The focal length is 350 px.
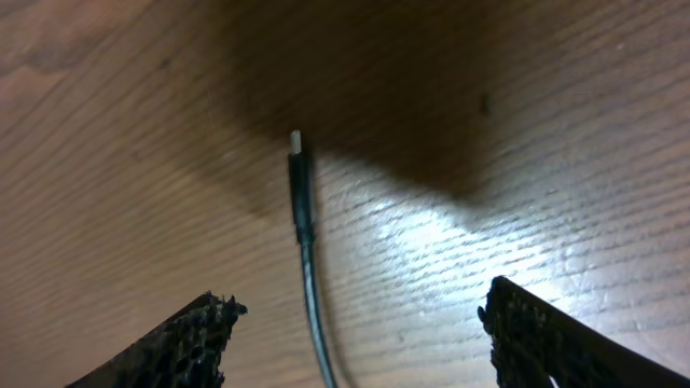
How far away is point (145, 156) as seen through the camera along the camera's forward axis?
0.422 ft

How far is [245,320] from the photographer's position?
0.489 ft

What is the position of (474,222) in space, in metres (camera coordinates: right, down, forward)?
(0.043, 0.010, 0.112)

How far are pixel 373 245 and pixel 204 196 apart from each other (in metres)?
0.065

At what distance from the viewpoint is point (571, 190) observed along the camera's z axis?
0.335 ft

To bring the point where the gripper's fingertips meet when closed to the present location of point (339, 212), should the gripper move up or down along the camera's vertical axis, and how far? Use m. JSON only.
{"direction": "up", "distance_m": 0.028}

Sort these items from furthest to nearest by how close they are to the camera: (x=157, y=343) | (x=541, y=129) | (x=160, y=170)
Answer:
(x=160, y=170) > (x=541, y=129) > (x=157, y=343)

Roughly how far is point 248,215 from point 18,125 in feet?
0.323

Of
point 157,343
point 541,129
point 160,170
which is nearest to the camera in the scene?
point 157,343

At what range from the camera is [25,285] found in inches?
6.74

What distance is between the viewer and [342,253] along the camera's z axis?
0.126m

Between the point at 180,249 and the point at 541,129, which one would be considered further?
the point at 180,249

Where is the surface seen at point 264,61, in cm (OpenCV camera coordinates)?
(-2.4, -4.0, 10.7)

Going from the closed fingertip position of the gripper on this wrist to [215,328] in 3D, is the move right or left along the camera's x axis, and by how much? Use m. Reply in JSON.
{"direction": "left", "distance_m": 0.032}

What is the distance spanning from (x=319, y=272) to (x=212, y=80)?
0.076 metres

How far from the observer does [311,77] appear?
0.106 metres

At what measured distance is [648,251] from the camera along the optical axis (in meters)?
0.104

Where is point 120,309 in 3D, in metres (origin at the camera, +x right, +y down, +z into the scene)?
(-0.104, 0.055, 0.163)

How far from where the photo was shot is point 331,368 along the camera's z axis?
0.147 m

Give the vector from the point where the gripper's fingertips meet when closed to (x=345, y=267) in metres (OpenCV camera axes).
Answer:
(0.002, -0.007, 0.034)

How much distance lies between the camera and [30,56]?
0.123 m

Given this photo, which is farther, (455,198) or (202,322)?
(455,198)

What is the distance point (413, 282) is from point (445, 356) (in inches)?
1.39

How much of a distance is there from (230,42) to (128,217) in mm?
84

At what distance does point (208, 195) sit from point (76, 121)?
0.057 metres

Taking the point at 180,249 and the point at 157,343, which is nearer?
the point at 157,343

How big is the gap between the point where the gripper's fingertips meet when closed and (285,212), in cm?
4.6
